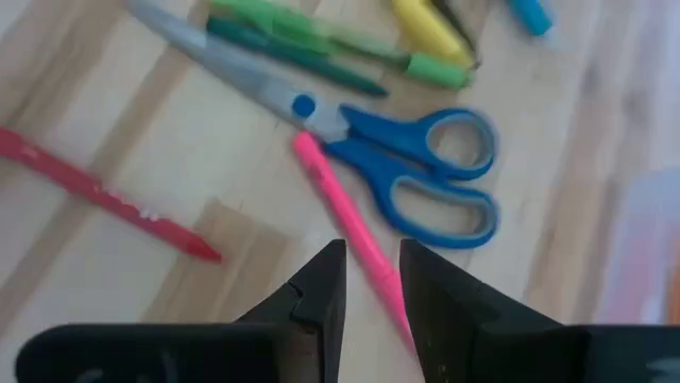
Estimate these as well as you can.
Depth to the surface at [109, 255], please. Use inches. Number only.
5
camera to the surface at [223, 284] distance pls
Use inches. Number only.
5
The surface at [381, 246] — depth? Use inches. Number only.
7
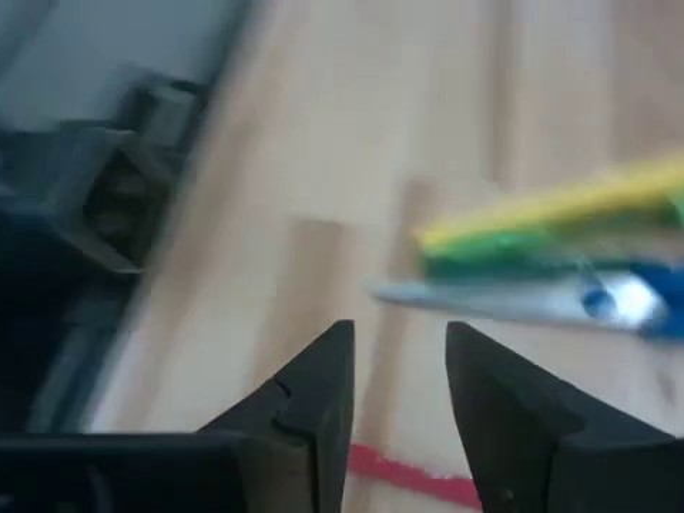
Depth to the surface at [288, 307], please. Use inches. Number only.
7
camera to the surface at [171, 96] distance pls
Use inches. Number only.
9
The surface at [148, 42] — depth? Use inches. Number only.
11
